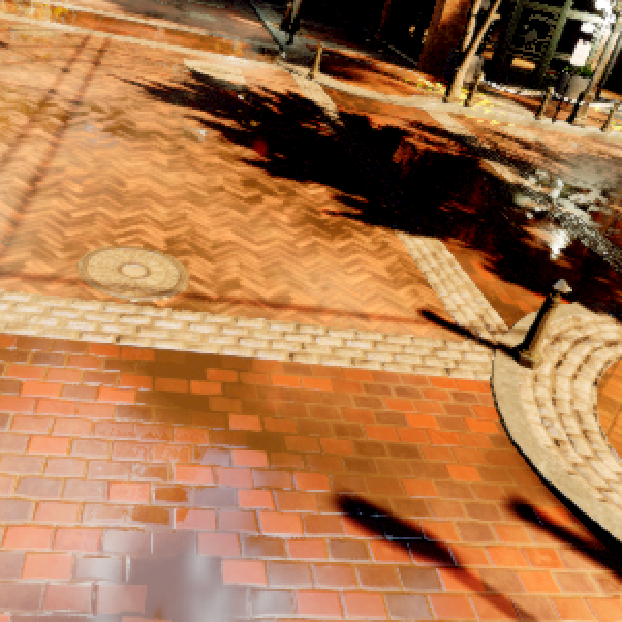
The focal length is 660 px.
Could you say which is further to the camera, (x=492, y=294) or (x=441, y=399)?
(x=492, y=294)

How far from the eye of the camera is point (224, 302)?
20.1 ft

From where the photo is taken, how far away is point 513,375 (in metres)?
6.18

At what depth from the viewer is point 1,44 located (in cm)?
1230

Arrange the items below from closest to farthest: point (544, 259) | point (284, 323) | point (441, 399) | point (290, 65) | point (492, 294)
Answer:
point (441, 399), point (284, 323), point (492, 294), point (544, 259), point (290, 65)

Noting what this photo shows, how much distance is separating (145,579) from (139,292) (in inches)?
114

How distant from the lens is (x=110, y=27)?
16.1m

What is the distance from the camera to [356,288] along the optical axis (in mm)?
7017

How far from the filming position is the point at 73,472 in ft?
13.2

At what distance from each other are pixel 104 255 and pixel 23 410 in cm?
231

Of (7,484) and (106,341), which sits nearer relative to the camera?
(7,484)

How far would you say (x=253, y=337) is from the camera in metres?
5.74

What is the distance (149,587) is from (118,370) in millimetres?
1807

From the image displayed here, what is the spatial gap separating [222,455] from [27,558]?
1365 mm

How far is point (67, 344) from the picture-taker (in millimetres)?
5028

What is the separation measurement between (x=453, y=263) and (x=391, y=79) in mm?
11207

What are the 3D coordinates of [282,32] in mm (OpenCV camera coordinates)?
(-1001, -9254, 21092)

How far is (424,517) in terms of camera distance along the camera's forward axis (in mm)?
4472

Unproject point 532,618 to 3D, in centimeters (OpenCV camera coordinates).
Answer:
(124, 173, 403)

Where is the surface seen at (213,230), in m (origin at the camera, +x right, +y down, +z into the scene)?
(-1.12, -0.94, 7.39)

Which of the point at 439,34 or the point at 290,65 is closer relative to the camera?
the point at 290,65

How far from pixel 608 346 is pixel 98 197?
19.0 feet

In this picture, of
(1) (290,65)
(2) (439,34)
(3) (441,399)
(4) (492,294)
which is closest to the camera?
(3) (441,399)
